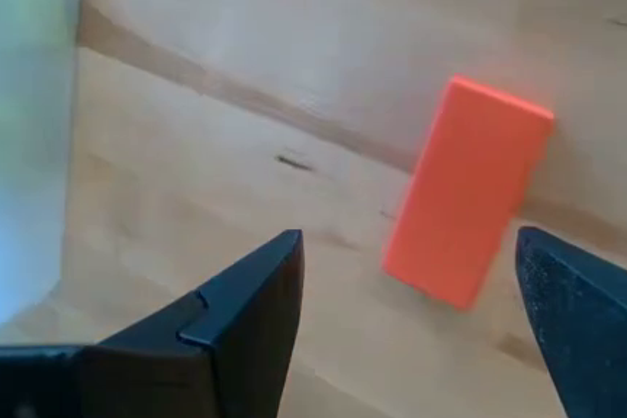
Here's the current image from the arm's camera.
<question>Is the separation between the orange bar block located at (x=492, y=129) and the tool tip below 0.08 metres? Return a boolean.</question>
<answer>true</answer>
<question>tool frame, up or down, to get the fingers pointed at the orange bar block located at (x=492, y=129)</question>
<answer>up</answer>
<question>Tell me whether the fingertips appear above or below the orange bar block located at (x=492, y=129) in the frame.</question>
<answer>below</answer>
